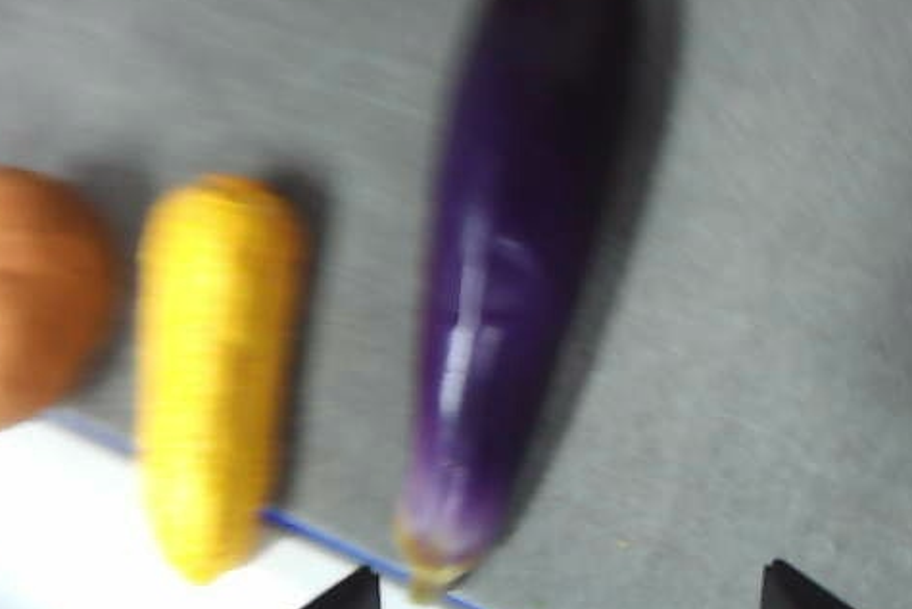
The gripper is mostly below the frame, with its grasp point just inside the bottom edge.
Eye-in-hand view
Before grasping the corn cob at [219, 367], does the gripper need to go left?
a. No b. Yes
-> b
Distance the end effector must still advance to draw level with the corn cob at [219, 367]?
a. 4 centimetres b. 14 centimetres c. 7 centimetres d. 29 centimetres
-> b
